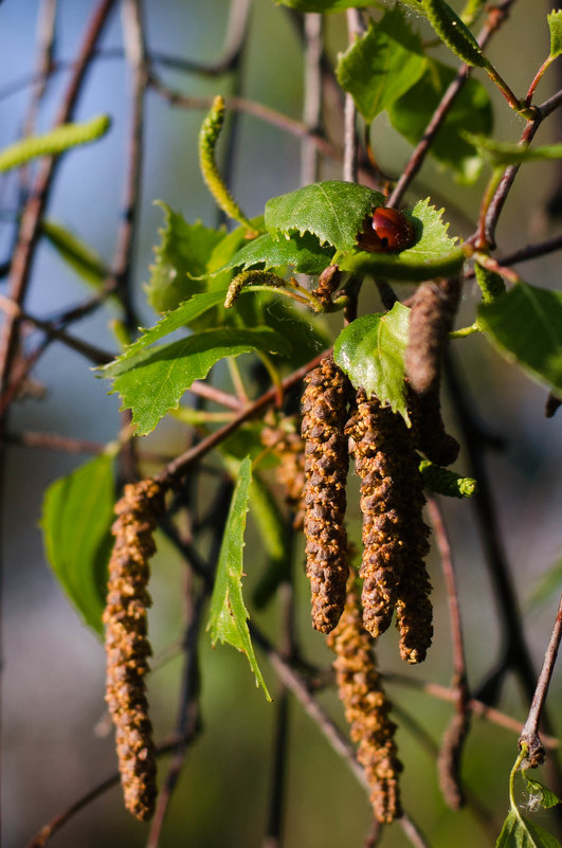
<question>Tell me how wide the dry brown cone located at (132, 642) is. [inches]</question>
<answer>around 0.2 inches</answer>
<question>Measure longest side of the green serrated leaf located at (231, 579). [inches]</question>
<answer>around 1.0 inches</answer>
<question>The dry brown cone located at (132, 642) from the green serrated leaf located at (231, 579), distance in inches?</question>
<answer>around 0.6 inches</answer>
<question>Tell me how long the dry brown cone located at (132, 642) is, end to end. [inches]</question>
<answer>around 1.5 inches</answer>
